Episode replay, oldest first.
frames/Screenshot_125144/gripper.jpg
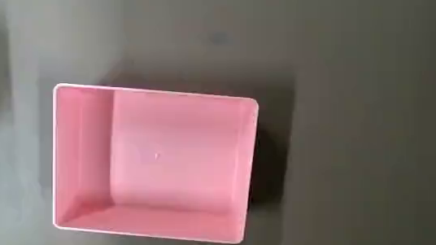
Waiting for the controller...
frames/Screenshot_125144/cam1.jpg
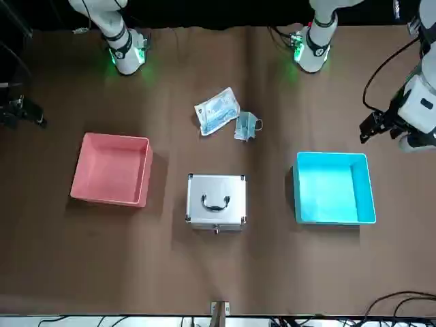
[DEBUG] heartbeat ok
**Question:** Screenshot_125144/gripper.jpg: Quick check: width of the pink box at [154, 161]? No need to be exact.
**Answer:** 32 cm

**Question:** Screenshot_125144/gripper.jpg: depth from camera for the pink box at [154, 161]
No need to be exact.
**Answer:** 60 cm

